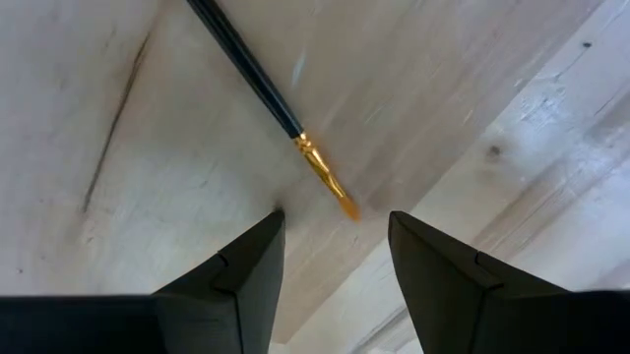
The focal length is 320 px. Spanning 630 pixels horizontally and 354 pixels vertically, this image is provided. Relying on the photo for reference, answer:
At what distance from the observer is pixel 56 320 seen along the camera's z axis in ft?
0.118

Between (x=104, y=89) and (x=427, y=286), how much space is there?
97mm

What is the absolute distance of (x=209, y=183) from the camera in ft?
0.320

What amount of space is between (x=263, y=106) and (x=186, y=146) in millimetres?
25

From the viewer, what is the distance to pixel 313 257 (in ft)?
0.392

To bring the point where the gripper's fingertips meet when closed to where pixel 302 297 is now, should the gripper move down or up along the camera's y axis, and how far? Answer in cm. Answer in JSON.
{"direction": "down", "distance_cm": 3.2}

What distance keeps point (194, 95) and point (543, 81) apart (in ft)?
0.321

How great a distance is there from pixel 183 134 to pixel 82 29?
1.25 inches

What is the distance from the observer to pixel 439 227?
0.118m

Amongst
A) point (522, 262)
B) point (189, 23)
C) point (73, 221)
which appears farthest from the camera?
point (522, 262)

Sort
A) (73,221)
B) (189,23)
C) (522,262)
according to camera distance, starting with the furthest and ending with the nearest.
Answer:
(522,262) > (73,221) > (189,23)

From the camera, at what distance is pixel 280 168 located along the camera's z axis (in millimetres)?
97

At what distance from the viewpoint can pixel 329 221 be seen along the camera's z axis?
111mm

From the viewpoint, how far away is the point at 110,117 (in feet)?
0.274

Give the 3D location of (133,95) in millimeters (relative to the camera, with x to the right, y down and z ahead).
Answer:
(-46, -20, 81)

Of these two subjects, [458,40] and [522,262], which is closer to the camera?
[458,40]

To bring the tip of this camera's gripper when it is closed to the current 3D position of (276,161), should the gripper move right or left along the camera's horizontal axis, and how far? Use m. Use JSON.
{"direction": "left", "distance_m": 0.021}

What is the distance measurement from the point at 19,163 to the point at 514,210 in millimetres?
160

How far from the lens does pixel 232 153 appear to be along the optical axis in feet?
0.305

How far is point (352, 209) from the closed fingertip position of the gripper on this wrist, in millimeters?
8

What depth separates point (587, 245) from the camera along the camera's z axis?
0.134 metres

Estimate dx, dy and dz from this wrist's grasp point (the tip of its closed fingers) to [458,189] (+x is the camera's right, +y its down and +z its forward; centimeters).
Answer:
(3.9, -1.4, 0.0)

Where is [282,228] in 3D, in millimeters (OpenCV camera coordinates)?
(-9, 16, 96)

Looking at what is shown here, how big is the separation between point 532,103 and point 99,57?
0.118 m

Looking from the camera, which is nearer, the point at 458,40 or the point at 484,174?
the point at 458,40

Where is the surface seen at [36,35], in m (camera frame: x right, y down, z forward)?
(-0.062, -0.032, 0.072)

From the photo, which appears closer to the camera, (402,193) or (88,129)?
(88,129)
